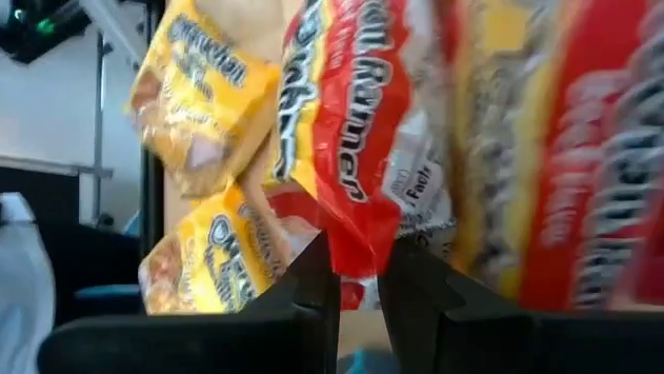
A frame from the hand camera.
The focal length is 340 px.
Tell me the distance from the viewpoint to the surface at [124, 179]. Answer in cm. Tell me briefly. Seen from the camera, the surface at [124, 179] lies at a depth of 178.5cm.
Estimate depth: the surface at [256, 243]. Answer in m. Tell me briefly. The surface at [256, 243] lies at roughly 0.222m from the camera.
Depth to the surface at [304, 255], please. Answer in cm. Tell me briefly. From where the picture was taken, the surface at [304, 255] is about 8.3cm away.
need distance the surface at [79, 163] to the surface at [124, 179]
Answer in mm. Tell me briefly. The 3D distance between the surface at [79, 163] and the surface at [124, 179] comes to 472mm.
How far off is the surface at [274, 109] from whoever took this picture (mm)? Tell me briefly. From the lens, the surface at [274, 109] is about 230mm away.
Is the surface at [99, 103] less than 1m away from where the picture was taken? No.
